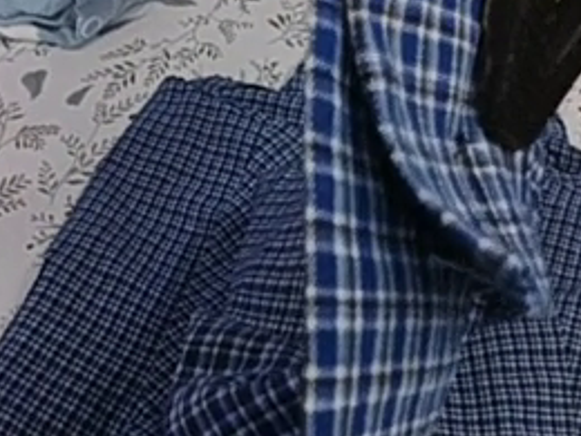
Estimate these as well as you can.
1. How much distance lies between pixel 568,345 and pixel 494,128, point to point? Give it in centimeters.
27.0 centimeters
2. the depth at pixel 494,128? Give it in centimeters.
11.4 centimeters
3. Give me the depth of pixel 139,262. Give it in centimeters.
38.2 centimeters
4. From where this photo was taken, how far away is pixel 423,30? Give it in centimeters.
10.0 centimeters
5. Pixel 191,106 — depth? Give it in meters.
0.458 meters
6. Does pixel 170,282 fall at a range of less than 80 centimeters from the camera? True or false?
true
